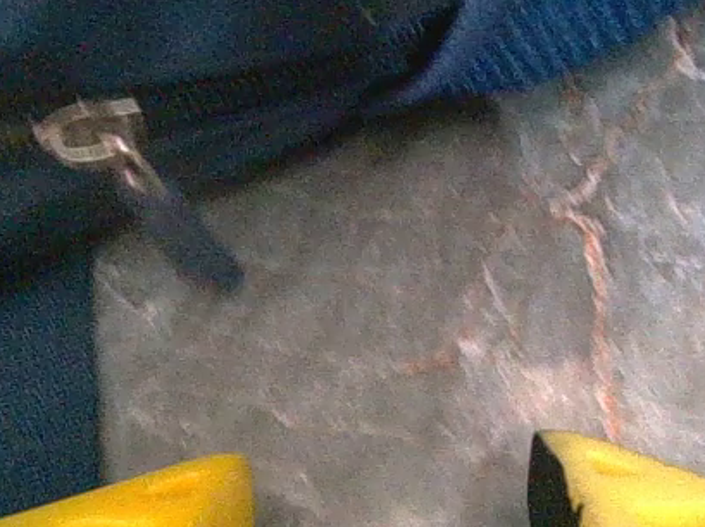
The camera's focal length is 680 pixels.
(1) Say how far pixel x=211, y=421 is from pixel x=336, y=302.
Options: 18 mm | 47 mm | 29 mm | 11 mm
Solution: 29 mm
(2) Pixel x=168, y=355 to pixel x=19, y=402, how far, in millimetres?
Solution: 25 mm
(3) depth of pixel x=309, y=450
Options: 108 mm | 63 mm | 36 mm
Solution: 108 mm
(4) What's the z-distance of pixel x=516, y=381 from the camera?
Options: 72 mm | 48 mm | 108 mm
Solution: 108 mm
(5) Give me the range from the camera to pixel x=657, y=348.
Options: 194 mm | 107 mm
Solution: 107 mm
